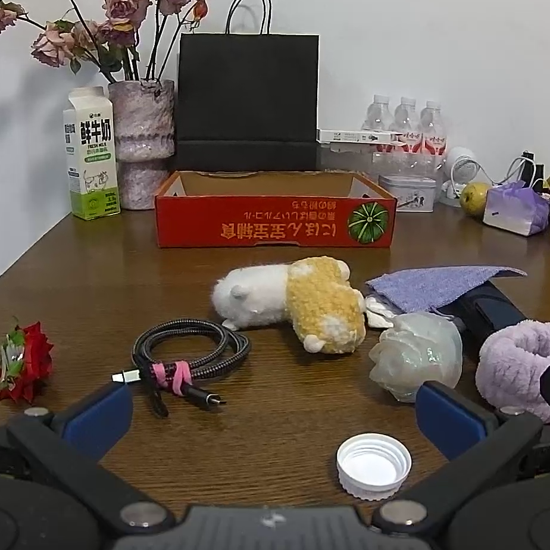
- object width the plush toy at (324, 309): 6.2 cm
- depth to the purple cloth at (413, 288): 40.0 cm
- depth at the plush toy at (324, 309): 33.1 cm
